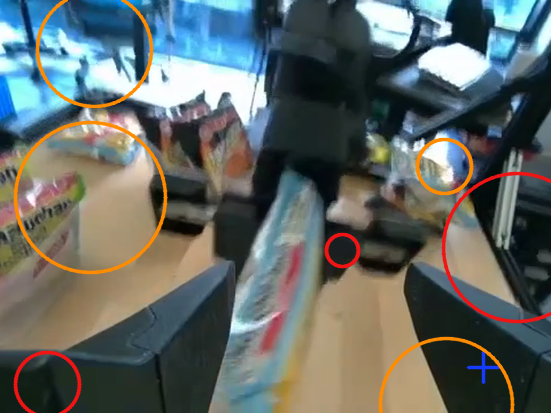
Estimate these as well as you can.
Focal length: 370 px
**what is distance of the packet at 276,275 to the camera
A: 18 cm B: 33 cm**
A

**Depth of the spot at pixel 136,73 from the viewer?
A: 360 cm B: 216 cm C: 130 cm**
B

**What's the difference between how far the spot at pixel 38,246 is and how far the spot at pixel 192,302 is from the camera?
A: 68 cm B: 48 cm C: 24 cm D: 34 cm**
C

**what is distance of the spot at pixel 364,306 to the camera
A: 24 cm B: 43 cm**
B

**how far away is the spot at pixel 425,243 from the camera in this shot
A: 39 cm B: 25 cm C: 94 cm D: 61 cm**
B

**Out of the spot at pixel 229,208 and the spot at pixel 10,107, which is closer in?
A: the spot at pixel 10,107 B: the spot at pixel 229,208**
B

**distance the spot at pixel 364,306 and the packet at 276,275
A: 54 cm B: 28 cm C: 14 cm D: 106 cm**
B

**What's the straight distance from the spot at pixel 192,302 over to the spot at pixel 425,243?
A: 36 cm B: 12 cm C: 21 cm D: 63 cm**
C

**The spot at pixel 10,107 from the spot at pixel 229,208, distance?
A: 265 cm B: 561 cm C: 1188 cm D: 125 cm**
A

